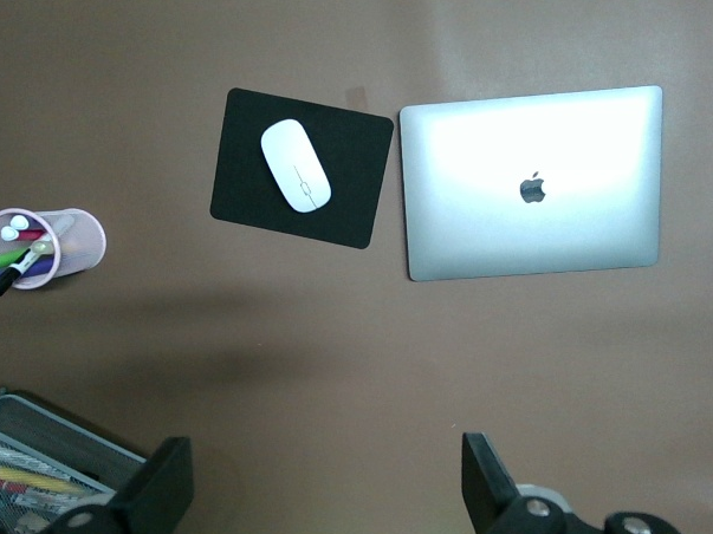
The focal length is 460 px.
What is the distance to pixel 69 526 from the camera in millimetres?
100

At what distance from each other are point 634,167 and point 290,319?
1.502ft

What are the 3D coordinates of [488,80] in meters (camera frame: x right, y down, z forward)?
(0.156, -0.219, 0.538)

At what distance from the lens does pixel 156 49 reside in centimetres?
55.5

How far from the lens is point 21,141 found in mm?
581

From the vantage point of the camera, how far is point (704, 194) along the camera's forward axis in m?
0.541

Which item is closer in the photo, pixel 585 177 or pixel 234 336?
pixel 585 177

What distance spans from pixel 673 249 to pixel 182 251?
24.10 inches

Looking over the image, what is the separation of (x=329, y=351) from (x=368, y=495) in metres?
0.213

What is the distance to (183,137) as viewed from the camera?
0.569 m

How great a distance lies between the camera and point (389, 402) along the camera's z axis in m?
0.604

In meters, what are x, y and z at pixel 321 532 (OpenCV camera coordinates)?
(-0.050, 0.375, 0.638)

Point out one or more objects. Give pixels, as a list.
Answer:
- wire tray (47,474)

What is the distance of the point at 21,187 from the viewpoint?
1.937ft

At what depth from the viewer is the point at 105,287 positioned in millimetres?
604

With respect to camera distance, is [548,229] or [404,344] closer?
[548,229]

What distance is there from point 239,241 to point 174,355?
180 mm
